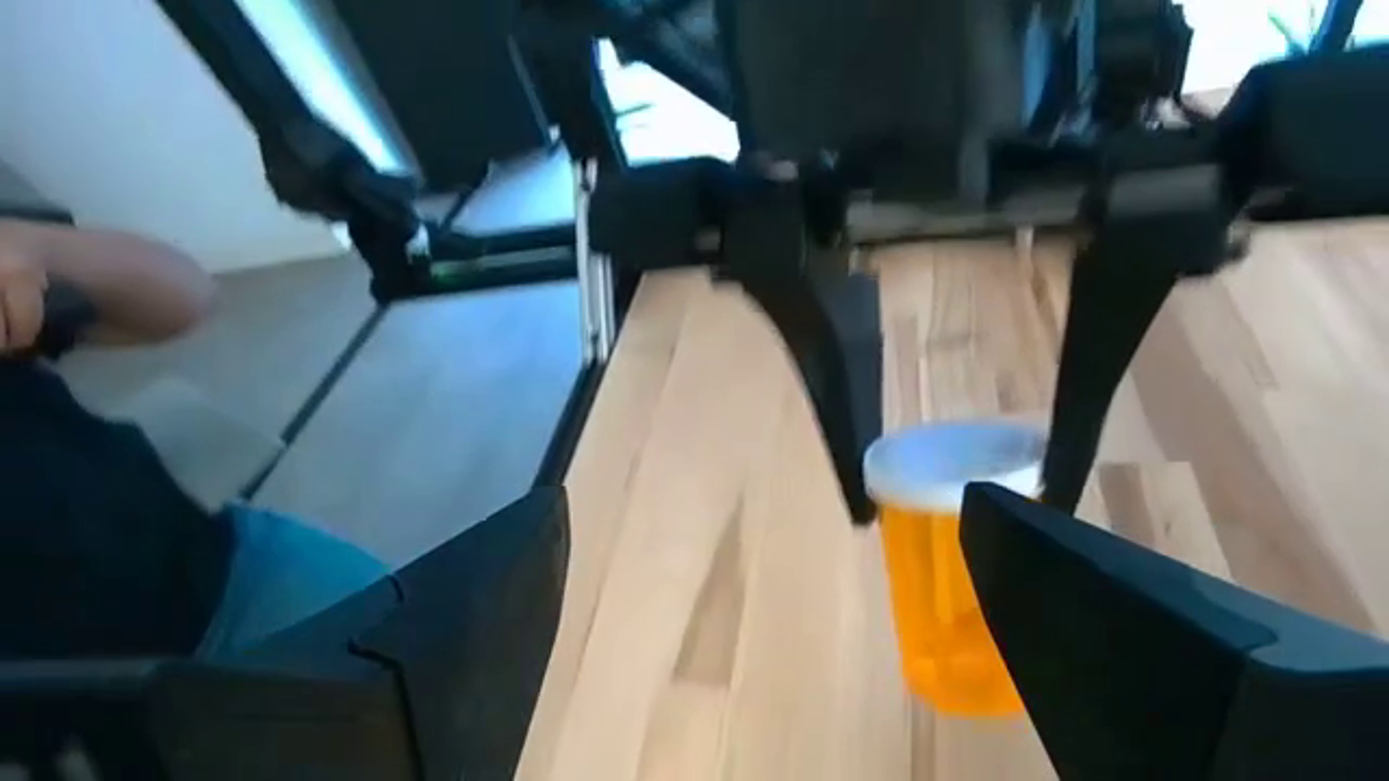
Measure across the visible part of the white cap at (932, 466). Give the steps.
Physical span ≈ 4.0 cm
Edge pixels: (864, 466), (1038, 466)
Span in pixels = 1038 − 864 = 174 px
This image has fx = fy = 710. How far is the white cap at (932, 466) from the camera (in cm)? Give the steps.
Distance = focal length × physical span / span in pixels = 710 × 4.0 / 174 = 16.3 cm
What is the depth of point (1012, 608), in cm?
9.1
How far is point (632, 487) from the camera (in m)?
0.436
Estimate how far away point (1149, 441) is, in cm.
36.9
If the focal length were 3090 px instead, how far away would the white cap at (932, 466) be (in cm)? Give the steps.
Distance = focal length × physical span / span in pixels = 3090 × 4.0 / 174 = 71.0 cm
